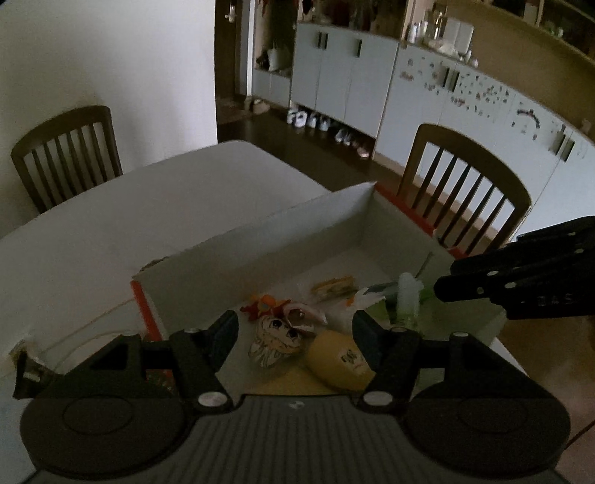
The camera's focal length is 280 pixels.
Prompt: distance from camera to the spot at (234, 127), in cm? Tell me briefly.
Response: The depth is 231.8 cm.

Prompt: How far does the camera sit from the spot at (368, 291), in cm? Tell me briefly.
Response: Close to 27.2 cm.

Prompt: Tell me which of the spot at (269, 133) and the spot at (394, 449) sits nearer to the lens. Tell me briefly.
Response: I'd say the spot at (394, 449).

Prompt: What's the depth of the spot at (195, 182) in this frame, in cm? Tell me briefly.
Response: Depth: 46.7 cm.

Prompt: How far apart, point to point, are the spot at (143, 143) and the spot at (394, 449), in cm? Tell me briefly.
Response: Just about 131.6 cm.

